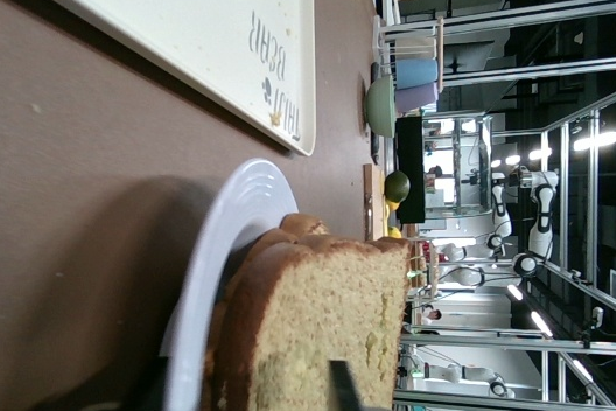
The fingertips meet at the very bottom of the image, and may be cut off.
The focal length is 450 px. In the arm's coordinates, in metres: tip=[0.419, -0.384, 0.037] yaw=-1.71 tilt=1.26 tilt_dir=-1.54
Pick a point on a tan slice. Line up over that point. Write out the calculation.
Tan slice: pixel (309, 349)
Where the gripper would land: (250, 396)
Offset right in the image ≈ 0.027 m
Offset up in the image ≈ 0.012 m
Image right, in the arm's axes = (cos(yaw), sin(yaw)) = (cos(-1.71), sin(-1.71)) = (-0.139, -0.990)
Image up, in the arm's axes = (-sin(yaw), cos(yaw)) = (0.990, -0.139)
Move = offset right × image right + offset up × image up = 0.027 × (-0.139, -0.990) + 0.012 × (0.990, -0.139) = (0.008, -0.028) m
Target = tip + move = (0.419, -0.384) + (0.008, -0.028) = (0.427, -0.412) m
Length of the move = √(0.008² + (-0.028)²) = 0.029 m
Lined up to begin with (within 0.02 m)? 0.029 ≥ 0.02, so no
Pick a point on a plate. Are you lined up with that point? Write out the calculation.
Plate: pixel (195, 326)
Where the gripper would land: (250, 396)
Offset right in the image ≈ -0.040 m
Offset up in the image ≈ 0.031 m
Image right, in the arm's axes = (cos(yaw), sin(yaw)) = (cos(-1.71), sin(-1.71)) = (-0.139, -0.990)
Image up, in the arm's axes = (-sin(yaw), cos(yaw)) = (0.990, -0.139)
Move = offset right × image right + offset up × image up = -0.040 × (-0.139, -0.990) + 0.031 × (0.990, -0.139) = (0.036, 0.035) m
Target = tip + move = (0.419, -0.384) + (0.036, 0.035) = (0.455, -0.349) m
Length of the move = √(0.036² + 0.035²) = 0.050 m
Lined up (within 0.02 m)? 0.050 ≥ 0.02, so no
